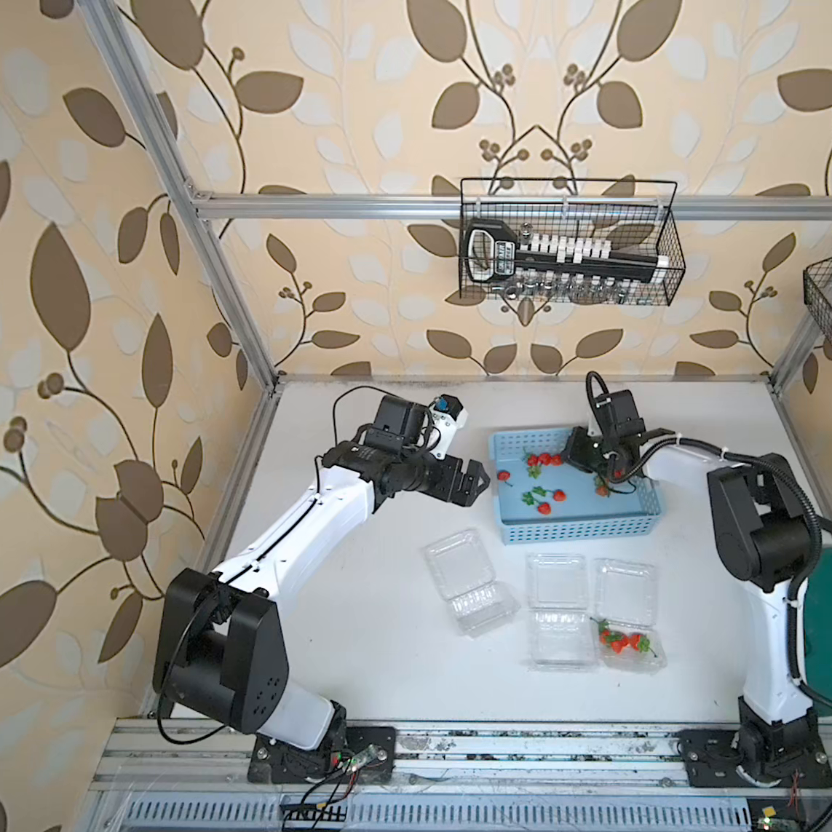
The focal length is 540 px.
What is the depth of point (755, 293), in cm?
110.1
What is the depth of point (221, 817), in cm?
71.4
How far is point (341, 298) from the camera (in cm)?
111.0
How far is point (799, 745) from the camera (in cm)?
65.6
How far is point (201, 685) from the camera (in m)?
0.445
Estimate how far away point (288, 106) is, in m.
0.837
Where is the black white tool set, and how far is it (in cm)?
(523, 264), 87.4 cm
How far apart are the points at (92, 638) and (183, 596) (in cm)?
41.7
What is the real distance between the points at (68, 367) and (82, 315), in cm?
8.3
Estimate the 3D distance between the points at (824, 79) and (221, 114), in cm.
92.9
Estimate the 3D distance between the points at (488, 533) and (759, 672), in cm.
47.6
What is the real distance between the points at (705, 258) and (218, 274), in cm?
94.3
